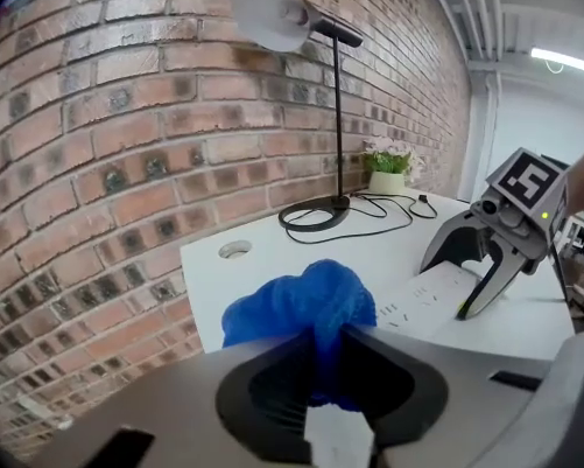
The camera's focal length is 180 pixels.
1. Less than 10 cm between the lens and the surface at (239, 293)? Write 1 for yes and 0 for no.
0
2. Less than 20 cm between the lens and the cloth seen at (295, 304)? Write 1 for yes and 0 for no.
1
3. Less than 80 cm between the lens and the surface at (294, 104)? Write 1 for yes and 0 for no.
1
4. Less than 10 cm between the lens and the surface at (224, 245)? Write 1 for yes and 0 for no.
0
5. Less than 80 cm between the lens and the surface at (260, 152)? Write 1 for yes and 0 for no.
1
